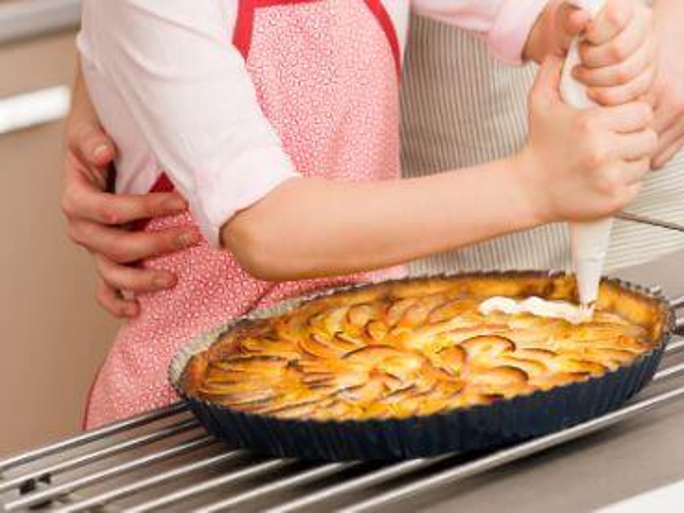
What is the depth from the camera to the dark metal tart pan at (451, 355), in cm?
122.3
